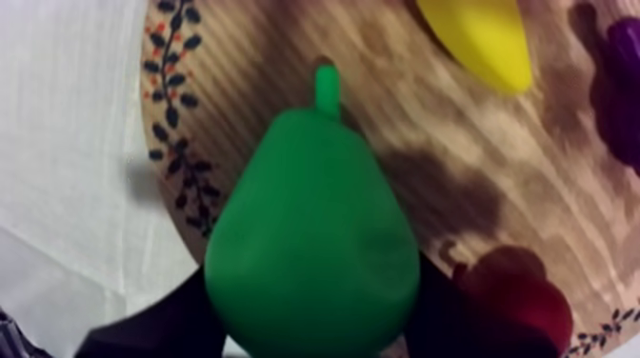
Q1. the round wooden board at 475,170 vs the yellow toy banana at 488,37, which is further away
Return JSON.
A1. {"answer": "round wooden board"}

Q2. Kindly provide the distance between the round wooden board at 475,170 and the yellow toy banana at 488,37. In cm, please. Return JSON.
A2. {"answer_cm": 5.8}

